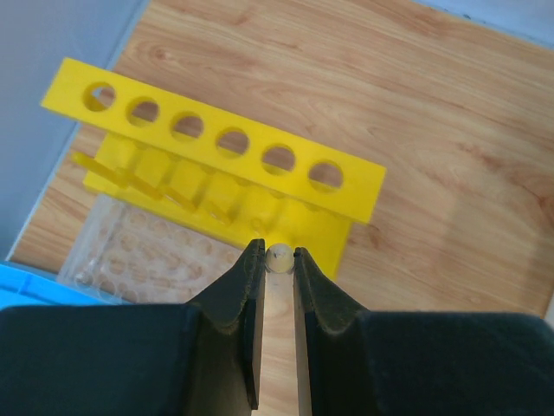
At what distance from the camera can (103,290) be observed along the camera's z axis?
0.900ft

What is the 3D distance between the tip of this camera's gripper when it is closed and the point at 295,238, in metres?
0.135

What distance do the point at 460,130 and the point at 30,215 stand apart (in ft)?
1.320

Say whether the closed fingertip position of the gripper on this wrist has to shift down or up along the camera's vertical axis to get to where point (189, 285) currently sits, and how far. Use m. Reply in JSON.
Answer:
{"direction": "down", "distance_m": 0.044}

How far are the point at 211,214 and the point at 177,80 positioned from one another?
5.51 inches

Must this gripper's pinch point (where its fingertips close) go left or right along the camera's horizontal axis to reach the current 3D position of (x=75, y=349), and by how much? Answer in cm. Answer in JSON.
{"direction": "left", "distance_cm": 1.9}

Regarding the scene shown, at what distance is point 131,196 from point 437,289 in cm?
27.6

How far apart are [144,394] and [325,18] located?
14.83 inches

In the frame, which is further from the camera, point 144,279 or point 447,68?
point 447,68

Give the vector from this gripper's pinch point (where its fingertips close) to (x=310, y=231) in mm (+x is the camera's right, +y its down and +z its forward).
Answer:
(24, -1, 135)

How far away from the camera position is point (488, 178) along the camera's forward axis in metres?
0.307

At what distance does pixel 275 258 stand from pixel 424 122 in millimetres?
249

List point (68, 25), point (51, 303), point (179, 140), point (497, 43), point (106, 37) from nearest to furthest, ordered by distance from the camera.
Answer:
point (179, 140)
point (51, 303)
point (68, 25)
point (497, 43)
point (106, 37)

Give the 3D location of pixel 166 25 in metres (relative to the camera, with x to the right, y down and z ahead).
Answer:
(-0.116, -0.185, 0.335)

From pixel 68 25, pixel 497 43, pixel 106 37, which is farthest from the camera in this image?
pixel 106 37

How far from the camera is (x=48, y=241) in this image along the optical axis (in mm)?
295

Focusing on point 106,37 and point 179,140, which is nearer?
point 179,140

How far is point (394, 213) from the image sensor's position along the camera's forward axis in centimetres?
30.1

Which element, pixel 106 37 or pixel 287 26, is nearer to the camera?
pixel 287 26

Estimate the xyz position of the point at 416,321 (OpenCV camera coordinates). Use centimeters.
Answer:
(1.4, 1.1, 3.4)

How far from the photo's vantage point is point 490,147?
1.025 ft

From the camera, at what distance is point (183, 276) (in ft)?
0.939

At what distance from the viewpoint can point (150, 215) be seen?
0.295m

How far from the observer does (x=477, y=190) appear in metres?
0.305

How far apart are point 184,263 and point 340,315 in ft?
0.767

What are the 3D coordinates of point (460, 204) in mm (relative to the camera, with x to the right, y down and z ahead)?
(161, -5, 303)

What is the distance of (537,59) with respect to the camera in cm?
32.9
